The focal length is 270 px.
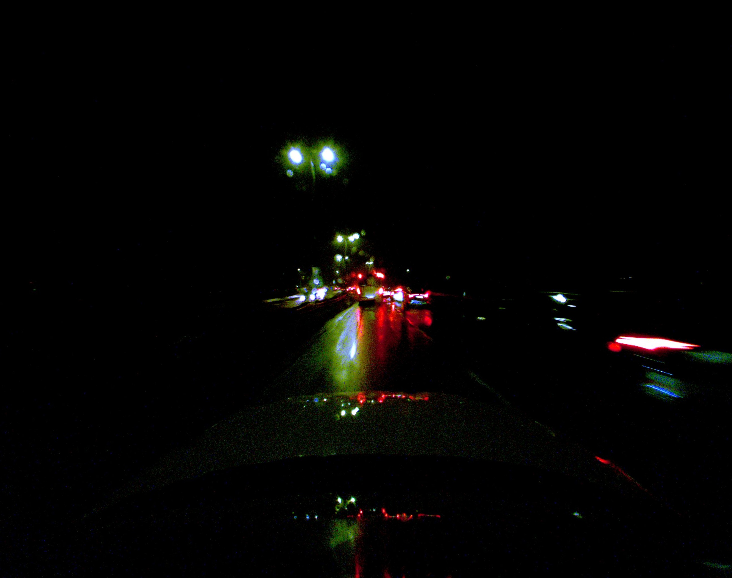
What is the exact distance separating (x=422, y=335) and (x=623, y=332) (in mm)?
5999

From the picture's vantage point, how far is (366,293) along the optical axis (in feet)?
89.1

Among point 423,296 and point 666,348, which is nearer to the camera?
point 666,348

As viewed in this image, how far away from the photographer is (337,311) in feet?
63.1

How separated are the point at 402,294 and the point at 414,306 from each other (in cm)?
1323

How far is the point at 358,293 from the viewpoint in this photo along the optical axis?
27.2 metres

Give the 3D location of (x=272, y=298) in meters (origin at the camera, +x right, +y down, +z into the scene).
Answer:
(-14.66, 1.65, 40.48)

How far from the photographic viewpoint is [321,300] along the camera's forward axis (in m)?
19.7

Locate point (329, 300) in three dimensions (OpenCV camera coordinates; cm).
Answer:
(-318, 97, 2068)

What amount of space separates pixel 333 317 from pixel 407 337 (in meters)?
6.98

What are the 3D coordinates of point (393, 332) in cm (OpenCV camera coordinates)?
(80, 159, 990)

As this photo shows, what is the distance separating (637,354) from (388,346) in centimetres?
506

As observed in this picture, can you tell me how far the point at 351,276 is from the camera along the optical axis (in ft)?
110

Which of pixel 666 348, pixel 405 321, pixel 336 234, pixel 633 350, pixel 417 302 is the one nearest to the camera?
pixel 666 348

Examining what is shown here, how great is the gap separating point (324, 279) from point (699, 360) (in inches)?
643

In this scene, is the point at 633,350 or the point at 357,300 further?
the point at 357,300

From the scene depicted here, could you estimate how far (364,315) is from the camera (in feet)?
88.7

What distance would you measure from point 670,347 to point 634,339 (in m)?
0.28

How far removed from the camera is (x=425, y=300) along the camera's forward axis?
20902 mm

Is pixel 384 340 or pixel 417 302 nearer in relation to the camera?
pixel 384 340

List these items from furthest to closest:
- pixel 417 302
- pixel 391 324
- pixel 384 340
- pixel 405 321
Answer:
1. pixel 417 302
2. pixel 405 321
3. pixel 391 324
4. pixel 384 340

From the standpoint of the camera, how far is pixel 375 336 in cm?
886

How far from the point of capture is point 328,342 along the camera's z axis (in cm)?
795
